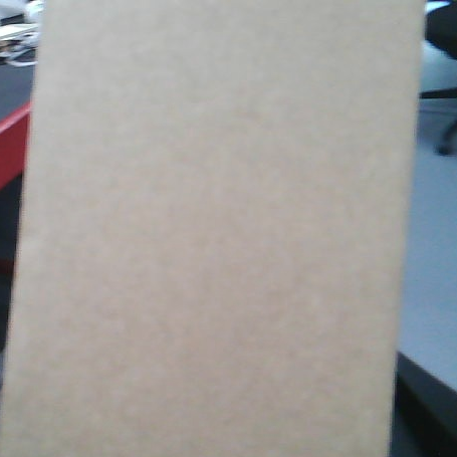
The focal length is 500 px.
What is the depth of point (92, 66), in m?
0.073
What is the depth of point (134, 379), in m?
0.070
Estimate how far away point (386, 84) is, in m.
0.071
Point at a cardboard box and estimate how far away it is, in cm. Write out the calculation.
Position in the image: (214, 241)
Edge pixels: (19, 225), (403, 257)
Apparent size = √((403 − 19)² + (257 − 225)²) = 385 px
Physical size ≈ 5.5 cm
Distance = focal length × physical size / apparent size = 500 × 5.5 / 385 = 7.1 cm
